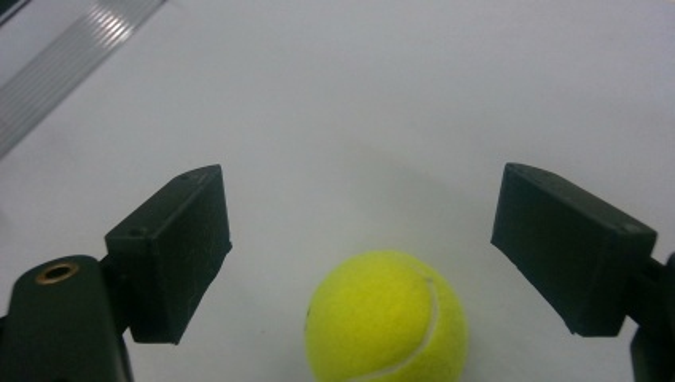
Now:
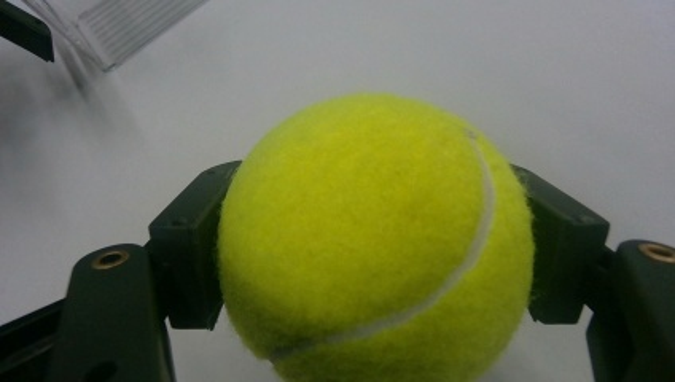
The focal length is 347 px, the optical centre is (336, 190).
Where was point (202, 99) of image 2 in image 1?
[70, 181]
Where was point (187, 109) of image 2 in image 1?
[57, 192]
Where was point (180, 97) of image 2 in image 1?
[51, 183]
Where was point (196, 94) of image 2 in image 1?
[65, 178]
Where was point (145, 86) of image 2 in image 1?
[20, 180]
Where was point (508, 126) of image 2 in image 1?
[293, 154]
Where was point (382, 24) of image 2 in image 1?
[206, 92]
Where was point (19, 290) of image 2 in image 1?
out of view
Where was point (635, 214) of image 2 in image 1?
[372, 200]
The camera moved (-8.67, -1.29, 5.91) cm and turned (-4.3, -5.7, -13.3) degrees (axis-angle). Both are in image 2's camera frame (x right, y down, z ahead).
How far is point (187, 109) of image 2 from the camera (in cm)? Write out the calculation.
Match in image 1: (57, 192)
Lens distortion: small
Without the rotation = (57, 192) rotated by (4.3, 5.7, 13.3) degrees = (117, 110)
Shift in x = 117 - 187 = -70 px
Pixels from centre = 117 - 336 = -219 px
Depth = (focal length * move right - pixels from centre * move ahead) / shift = (347 * (-8.67) - (-219) * 5.91) / (-70) = (-3008.49 - (-1294.29)) / (-70) = -1714.2 / (-70) = 24.5 cm
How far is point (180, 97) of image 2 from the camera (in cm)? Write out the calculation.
Match in image 1: (51, 183)
Lens distortion: small
Without the rotation = (51, 183) rotated by (4.3, 5.7, 13.3) degrees = (113, 101)
Shift in x = 113 - 180 = -67 px
Pixels from centre = 113 - 336 = -223 px
Depth = (focal length * move right - pixels from centre * move ahead) / shift = (347 * (-8.67) - (-223) * 5.91) / (-67) = (-3008.49 - (-1317.93)) / (-67) = -1690.56 / (-67) = 25.2 cm
